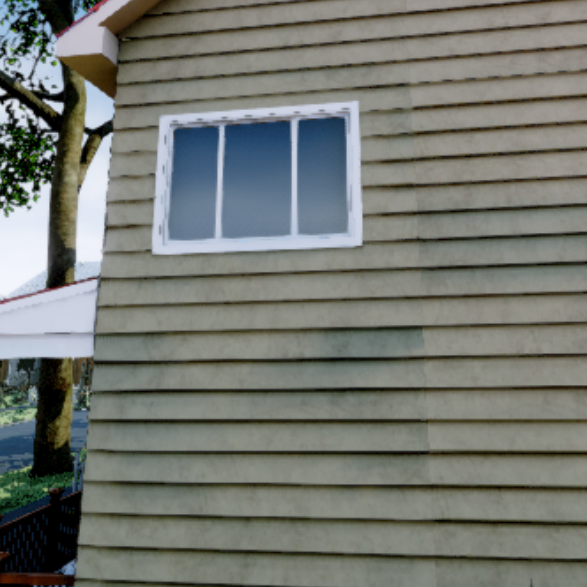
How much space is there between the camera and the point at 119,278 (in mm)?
5577

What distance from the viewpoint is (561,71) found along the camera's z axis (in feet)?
15.5

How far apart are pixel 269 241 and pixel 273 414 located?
1504 millimetres

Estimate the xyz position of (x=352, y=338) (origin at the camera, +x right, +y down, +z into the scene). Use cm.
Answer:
(53, 36, 503)

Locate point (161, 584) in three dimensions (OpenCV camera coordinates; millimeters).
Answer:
(-1051, 2325, 5281)

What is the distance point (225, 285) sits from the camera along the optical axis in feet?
17.5

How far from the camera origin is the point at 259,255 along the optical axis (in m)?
5.27

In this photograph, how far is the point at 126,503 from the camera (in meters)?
5.39

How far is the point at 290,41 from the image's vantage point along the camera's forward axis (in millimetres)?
5342

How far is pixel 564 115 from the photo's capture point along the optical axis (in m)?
4.70

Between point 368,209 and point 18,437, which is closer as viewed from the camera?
point 368,209

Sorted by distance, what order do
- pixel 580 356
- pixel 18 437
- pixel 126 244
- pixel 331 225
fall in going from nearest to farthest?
pixel 580 356, pixel 331 225, pixel 126 244, pixel 18 437

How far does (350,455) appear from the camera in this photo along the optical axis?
4.98m

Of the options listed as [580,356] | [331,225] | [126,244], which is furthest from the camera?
[126,244]

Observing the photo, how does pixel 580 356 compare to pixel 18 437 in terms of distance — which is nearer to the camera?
pixel 580 356

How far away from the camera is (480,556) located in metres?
4.69

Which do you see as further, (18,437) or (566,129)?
(18,437)

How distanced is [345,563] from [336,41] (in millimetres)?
4586

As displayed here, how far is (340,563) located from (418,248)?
2.61 m

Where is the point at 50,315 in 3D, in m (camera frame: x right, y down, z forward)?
(-2.28, 0.16, 5.72)

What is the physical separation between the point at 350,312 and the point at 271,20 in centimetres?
302

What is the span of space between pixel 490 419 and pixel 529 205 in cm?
183

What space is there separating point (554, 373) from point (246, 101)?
372 centimetres
